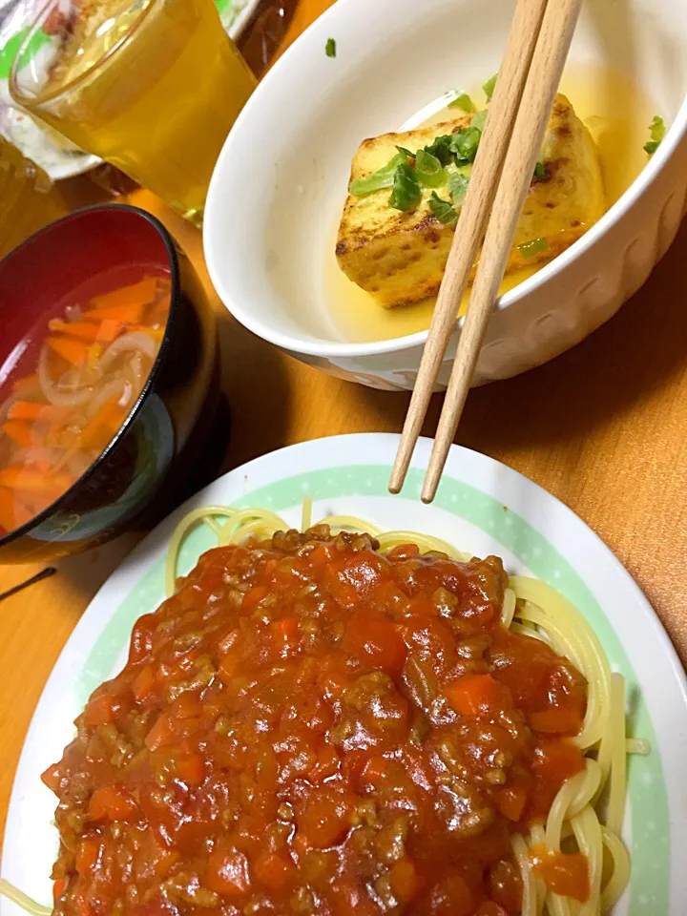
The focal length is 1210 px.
The actual distance between the fried tofu block at <427, 240> and the carrot slice in soup at <129, 294> is close to 11 cm.
The chopped green onion at <378, 177> sits 35 cm from the camera.
Of the two, the fried tofu block and the carrot slice in soup at <129, 294>, the one nearest the camera is the fried tofu block.
